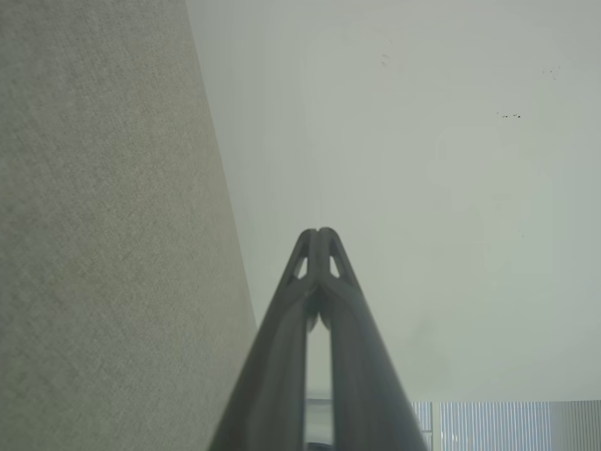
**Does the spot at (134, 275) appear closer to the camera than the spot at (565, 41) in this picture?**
yes

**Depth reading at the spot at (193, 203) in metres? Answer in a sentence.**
Relative to the camera, the spot at (193, 203) sits at a depth of 0.314 m.

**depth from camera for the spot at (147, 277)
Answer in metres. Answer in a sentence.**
In camera coordinates, the spot at (147, 277) has a depth of 0.239 m.

